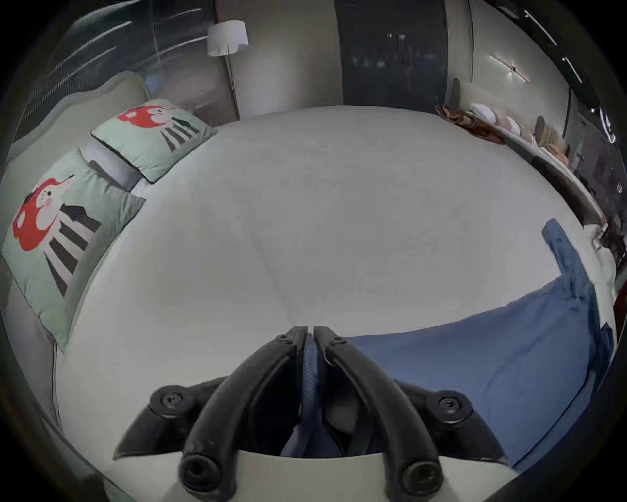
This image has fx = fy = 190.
point column 386, row 280 depth from viewpoint (millimetres): 153
depth to point column 346, row 200 (millimetres): 227
point column 475, row 245 compared to point column 449, row 178, nearer: point column 475, row 245
